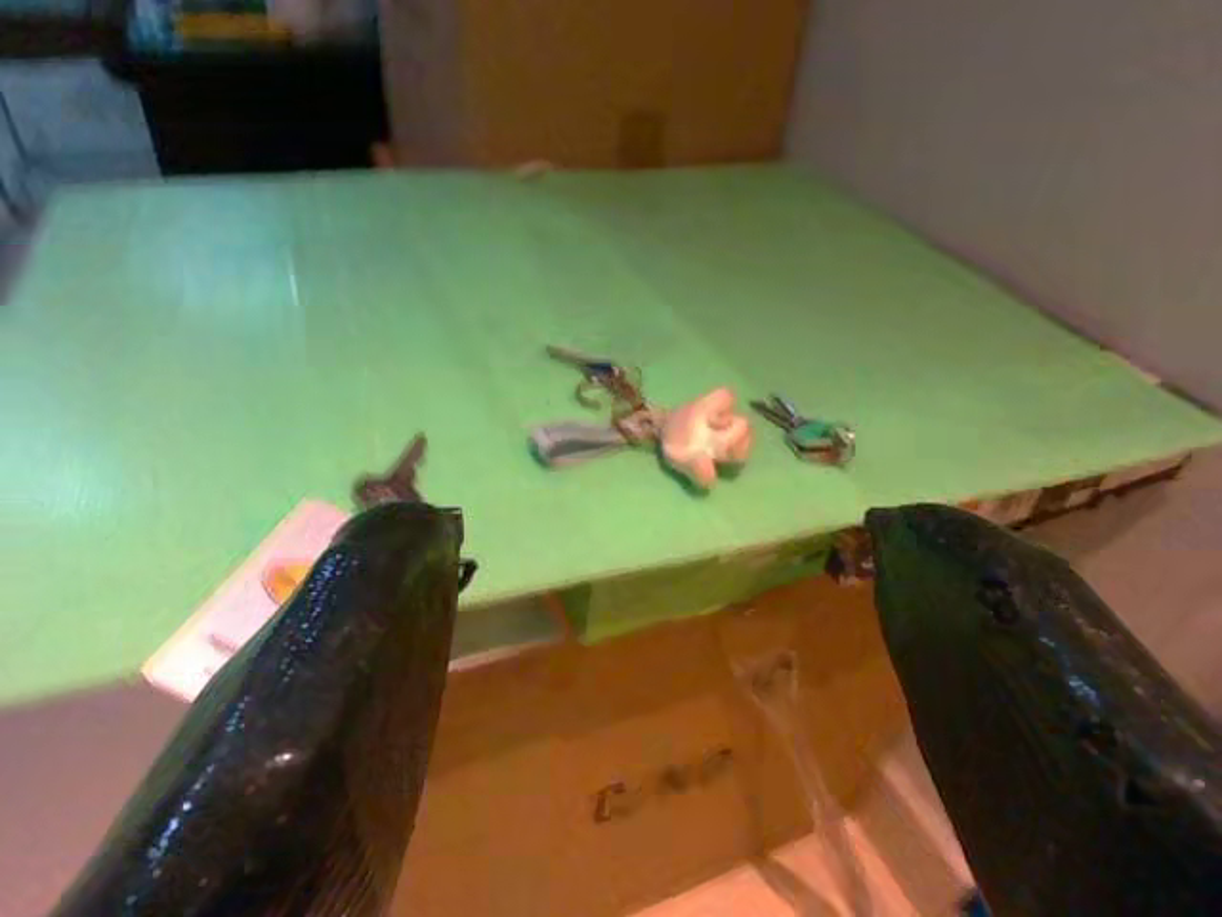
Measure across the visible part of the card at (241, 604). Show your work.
Physical span ≈ 8.9 cm
Opposite edges: (160, 689), (336, 506)
Span in pixels = √((336 − 160)² + (689 − 506)²) = 254 px
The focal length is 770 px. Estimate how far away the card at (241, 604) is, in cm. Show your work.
Distance = focal length × physical span / span in pixels = 770 × 8.9 / 254 = 27.0 cm
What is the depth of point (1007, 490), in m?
0.362
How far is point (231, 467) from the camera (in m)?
0.316
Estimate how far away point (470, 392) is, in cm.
37.7
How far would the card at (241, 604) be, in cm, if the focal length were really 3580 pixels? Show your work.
Distance = focal length × physical span / span in pixels = 3580 × 8.9 / 254 = 125.4 cm
